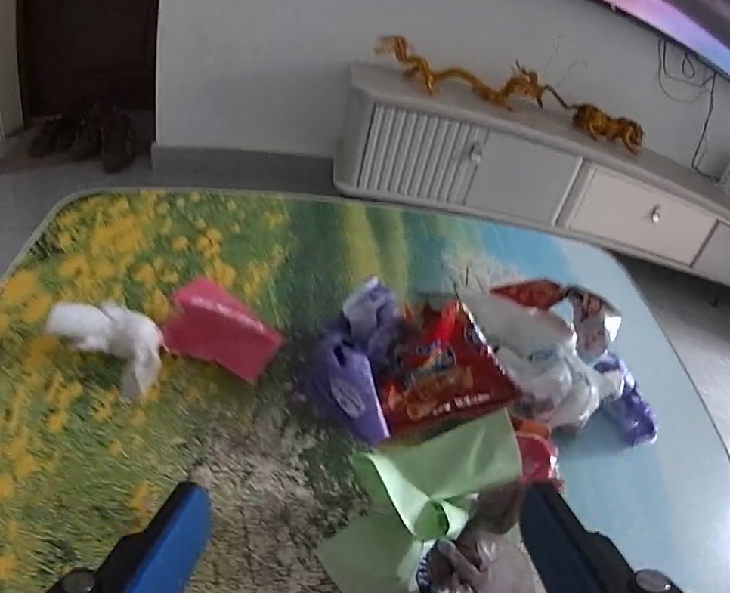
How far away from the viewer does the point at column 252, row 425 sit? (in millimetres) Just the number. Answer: 234
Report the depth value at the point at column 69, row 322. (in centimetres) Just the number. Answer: 22.1
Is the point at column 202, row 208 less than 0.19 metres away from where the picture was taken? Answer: no
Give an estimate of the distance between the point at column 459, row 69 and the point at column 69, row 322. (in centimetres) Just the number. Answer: 121.0
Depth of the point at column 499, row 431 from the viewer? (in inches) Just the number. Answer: 6.9
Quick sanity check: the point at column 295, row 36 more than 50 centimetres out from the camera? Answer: yes
